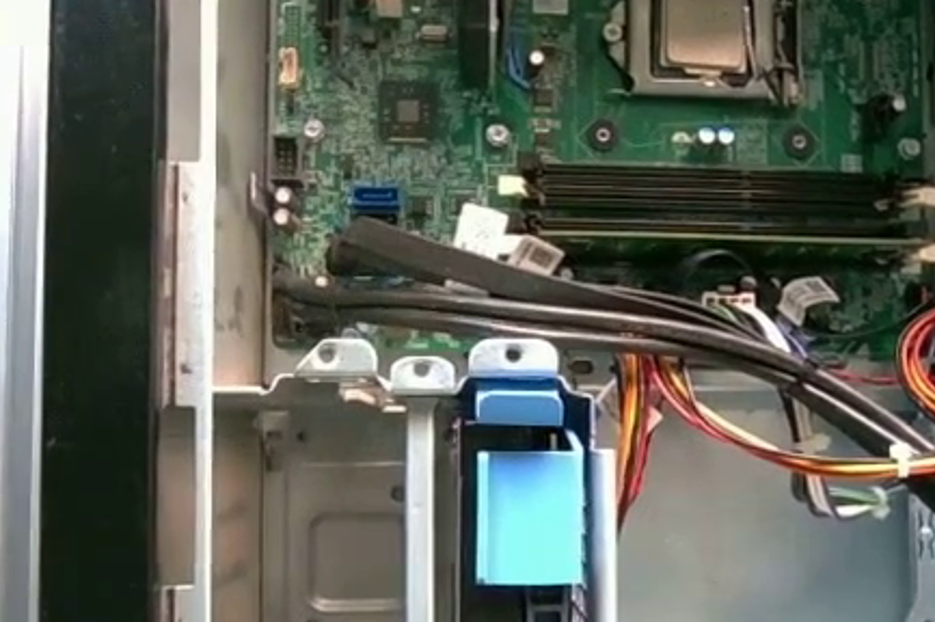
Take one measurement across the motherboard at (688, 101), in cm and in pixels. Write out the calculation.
Actual size ≈ 24.3 cm
Opposite edges: (273, 101), (920, 101)
Apparent size = 920 - 273 = 647 px
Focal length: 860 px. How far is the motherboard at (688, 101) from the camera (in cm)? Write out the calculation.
Distance from the camera = focal length × actual size / apparent size = 860 × 24.3 / 647 = 32.3 cm
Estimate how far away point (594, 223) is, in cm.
29.3
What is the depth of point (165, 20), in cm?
15.0
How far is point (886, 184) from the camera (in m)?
0.311
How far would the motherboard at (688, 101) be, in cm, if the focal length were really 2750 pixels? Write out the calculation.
Distance from the camera = focal length × actual size / apparent size = 2750 × 24.3 / 647 = 103.3 cm
